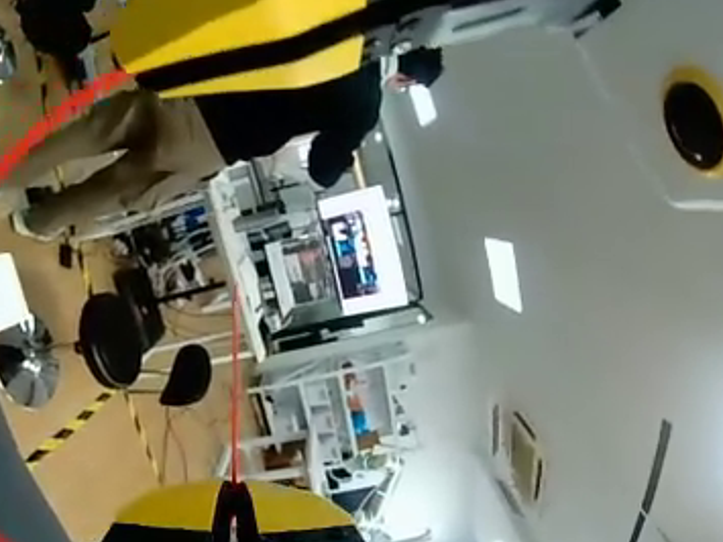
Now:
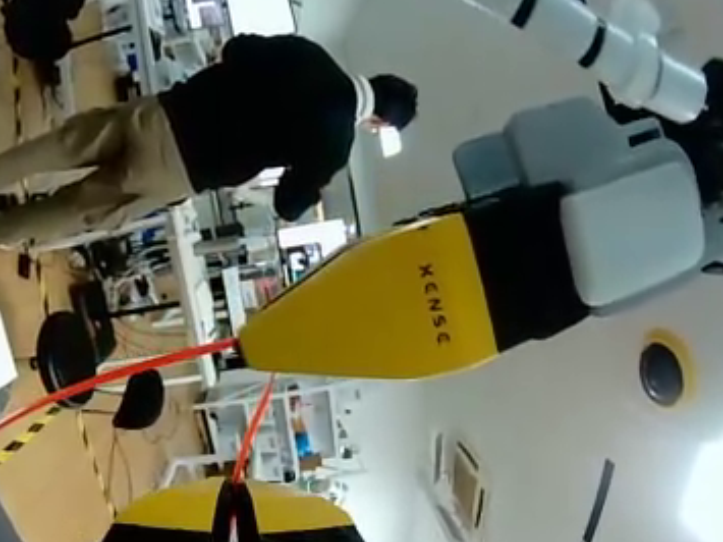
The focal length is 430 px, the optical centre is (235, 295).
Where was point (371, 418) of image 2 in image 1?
[427, 392]
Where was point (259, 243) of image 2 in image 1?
[302, 219]
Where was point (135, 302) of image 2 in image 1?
[181, 286]
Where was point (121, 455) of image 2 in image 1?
[175, 440]
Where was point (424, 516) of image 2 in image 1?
[483, 490]
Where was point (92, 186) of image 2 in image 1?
[124, 168]
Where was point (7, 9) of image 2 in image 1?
[21, 7]
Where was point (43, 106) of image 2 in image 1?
[72, 100]
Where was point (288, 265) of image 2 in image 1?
[331, 236]
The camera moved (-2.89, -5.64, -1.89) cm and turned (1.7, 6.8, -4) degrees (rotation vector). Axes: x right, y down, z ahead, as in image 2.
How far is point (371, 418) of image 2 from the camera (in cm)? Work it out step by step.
Same point in image 1: (427, 392)
Lens distortion: too large to triangulate
Depth ≈ 467.9 cm
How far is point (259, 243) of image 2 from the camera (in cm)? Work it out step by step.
Same point in image 1: (302, 219)
Lens distortion: small
With the camera's turn undone = (302, 219) rotated by (-1.7, -6.8, 4) degrees = (255, 236)
Parallax in y = 236 − 243 = -7 px, too small to triangulate
Depth ≈ 287.0 cm
